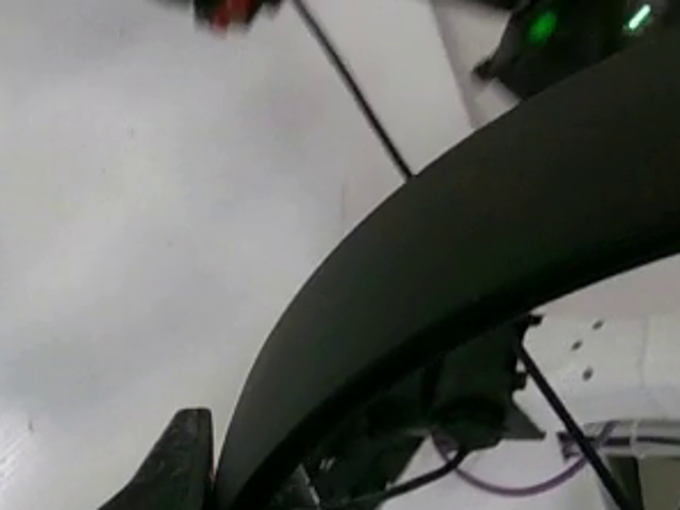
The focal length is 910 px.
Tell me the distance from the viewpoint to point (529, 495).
89.9 centimetres.
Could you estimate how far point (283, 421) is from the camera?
8.8 centimetres.
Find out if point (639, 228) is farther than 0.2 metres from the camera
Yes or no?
No.
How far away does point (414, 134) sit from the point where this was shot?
80.3 centimetres.
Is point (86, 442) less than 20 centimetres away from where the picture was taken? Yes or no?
No.
